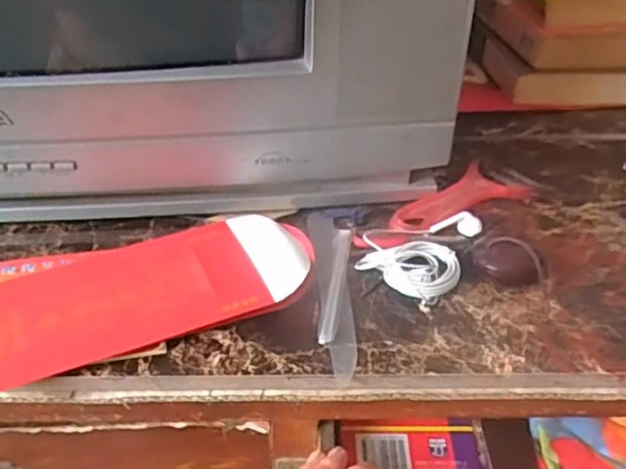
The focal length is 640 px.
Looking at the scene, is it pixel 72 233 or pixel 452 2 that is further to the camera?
pixel 72 233

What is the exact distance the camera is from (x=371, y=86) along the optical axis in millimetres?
405

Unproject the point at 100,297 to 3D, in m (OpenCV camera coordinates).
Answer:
(-0.124, 0.037, 0.365)

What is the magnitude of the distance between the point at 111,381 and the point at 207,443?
12.1 centimetres

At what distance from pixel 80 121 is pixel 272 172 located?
126 millimetres

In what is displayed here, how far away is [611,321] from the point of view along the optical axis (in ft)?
1.220

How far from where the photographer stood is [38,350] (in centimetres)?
32.9

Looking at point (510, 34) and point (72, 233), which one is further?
point (510, 34)

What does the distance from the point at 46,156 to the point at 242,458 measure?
0.795 feet

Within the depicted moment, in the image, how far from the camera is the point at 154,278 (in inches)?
14.83

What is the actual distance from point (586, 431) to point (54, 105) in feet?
1.524

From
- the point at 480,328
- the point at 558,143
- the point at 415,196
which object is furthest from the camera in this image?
the point at 558,143

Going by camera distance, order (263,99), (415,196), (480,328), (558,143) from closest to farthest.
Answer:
(480,328) → (263,99) → (415,196) → (558,143)

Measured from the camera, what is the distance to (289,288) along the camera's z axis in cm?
37.0

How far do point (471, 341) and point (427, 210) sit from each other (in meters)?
0.121

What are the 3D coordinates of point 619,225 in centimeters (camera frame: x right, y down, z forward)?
(21.0, -0.6, 44.8)

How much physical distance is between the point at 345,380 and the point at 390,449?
0.136 m

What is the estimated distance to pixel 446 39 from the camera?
15.61 inches

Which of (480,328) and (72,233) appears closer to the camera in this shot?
(480,328)

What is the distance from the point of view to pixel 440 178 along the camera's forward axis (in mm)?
499

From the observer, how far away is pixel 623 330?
0.366 metres

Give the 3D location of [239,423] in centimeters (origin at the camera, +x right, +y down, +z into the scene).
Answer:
(-4.9, 12.6, 41.6)

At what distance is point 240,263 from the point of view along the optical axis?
382mm
